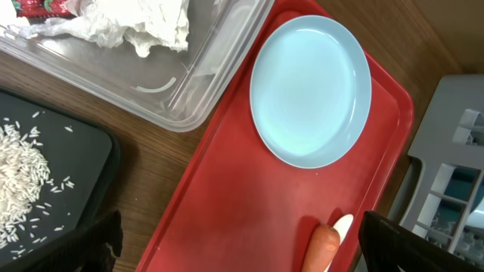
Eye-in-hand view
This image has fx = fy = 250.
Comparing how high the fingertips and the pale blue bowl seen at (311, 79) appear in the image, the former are lower.
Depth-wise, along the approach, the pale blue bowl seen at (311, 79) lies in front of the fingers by 24.7 cm.
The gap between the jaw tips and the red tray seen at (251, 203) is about 21.8 cm.
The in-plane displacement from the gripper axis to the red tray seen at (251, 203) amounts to 1.2 cm to the right and 13.8 cm down.
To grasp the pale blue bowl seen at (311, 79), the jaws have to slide right.
